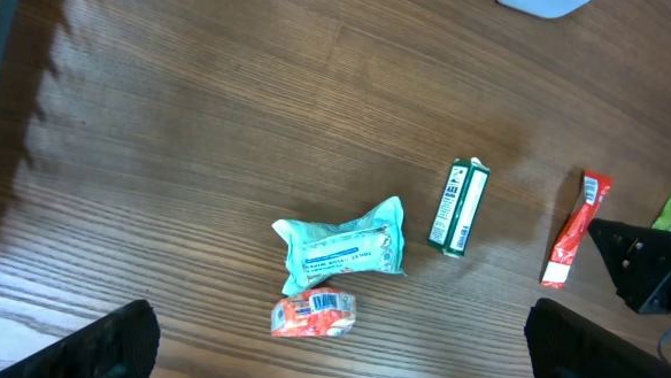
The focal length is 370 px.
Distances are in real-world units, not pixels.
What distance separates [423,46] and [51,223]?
0.38 meters

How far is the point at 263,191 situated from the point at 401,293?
0.18 metres

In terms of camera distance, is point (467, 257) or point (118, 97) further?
point (467, 257)

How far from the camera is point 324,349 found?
0.39 metres

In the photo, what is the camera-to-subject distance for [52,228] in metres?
0.31

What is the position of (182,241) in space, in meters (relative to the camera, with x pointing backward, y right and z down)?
(-0.340, -0.138, 0.048)

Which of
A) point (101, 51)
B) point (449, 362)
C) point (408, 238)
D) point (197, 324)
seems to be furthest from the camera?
point (449, 362)

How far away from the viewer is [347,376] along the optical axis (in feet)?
1.30

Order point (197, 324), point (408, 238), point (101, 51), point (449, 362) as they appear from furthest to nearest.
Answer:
point (449, 362) → point (408, 238) → point (197, 324) → point (101, 51)

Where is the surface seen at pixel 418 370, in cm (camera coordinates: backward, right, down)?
(-41.8, 9.5, 20.6)

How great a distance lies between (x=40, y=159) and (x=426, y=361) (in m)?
0.42

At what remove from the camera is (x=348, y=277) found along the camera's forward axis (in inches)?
15.13

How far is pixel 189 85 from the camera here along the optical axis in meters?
0.33

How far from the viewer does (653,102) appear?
1.523 ft

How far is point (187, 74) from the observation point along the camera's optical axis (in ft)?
1.07

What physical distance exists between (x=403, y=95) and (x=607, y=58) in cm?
27.4

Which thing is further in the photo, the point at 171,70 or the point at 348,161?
the point at 348,161

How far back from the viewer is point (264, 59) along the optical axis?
1.115ft

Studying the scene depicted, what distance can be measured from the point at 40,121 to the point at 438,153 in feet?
1.18

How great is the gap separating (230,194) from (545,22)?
15.37 inches

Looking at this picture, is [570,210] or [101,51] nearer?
[101,51]

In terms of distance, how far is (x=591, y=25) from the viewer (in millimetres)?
426

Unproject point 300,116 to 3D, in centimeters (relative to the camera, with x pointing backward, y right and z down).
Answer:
(-35.4, -3.3, -6.8)
